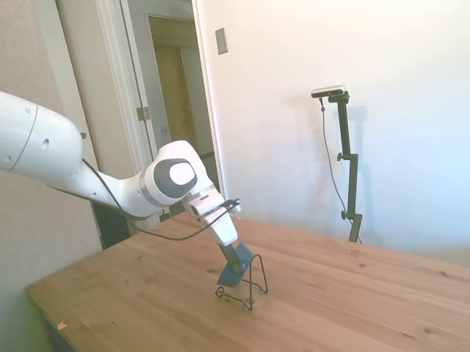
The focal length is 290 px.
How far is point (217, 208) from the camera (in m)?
0.619
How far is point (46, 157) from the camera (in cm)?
41.6
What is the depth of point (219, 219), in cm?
60.3
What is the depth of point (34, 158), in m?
0.408
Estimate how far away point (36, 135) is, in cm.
40.2
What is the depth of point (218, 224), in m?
0.599
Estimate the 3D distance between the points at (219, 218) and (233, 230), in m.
0.037
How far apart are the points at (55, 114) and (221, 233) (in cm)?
36.2
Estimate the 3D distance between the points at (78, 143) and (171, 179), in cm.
17.7
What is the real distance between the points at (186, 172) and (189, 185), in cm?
2.8
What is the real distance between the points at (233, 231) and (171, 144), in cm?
23.9
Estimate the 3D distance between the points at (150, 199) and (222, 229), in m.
0.162
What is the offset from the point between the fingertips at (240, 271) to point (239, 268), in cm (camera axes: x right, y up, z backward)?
-0.2, 1.2, 0.9
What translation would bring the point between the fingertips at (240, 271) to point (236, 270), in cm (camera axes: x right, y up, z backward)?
-1.1, 0.6, 1.2
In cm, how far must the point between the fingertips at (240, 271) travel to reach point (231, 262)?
3.9
